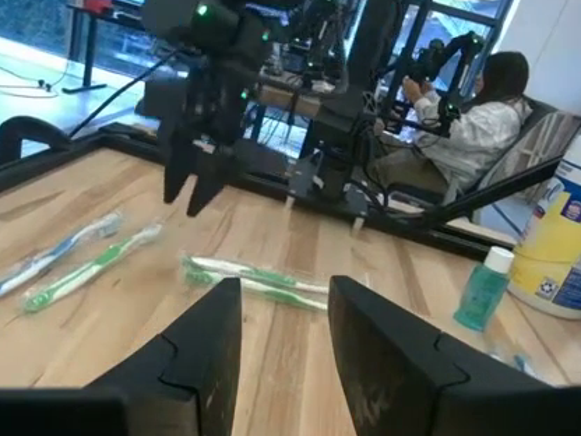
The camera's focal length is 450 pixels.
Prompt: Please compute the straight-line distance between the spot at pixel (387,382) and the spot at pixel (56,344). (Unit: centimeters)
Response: Roughly 29.7cm in a straight line.

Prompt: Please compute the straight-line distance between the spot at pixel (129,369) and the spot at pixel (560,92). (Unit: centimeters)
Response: Roughly 501.2cm in a straight line.

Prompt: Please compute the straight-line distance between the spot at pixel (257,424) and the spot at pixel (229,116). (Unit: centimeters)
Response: Roughly 27.3cm in a straight line.

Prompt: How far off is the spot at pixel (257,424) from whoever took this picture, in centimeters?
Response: That's 29.7cm.

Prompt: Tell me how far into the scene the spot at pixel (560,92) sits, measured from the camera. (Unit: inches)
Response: The spot at pixel (560,92) sits about 168.6in away.

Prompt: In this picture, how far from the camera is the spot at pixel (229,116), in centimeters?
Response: About 43.4cm from the camera.

